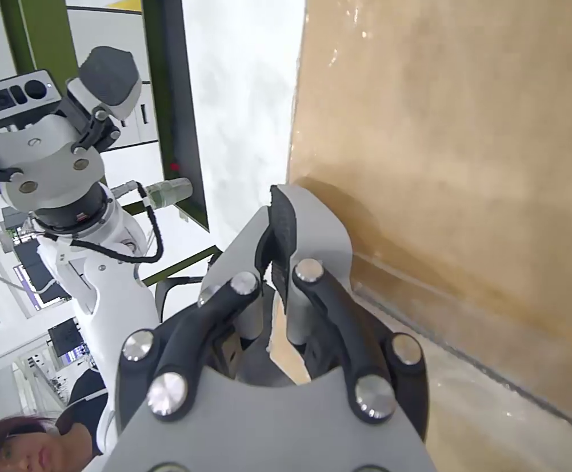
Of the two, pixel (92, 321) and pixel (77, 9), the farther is pixel (77, 9).
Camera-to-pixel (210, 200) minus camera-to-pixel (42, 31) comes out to 196 millimetres.
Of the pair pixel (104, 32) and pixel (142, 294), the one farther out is pixel (104, 32).
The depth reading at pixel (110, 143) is 216 millimetres.
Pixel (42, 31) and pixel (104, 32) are 1146 millimetres apart.
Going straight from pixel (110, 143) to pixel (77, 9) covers 1343 millimetres.
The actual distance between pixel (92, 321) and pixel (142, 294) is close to 55 millimetres.
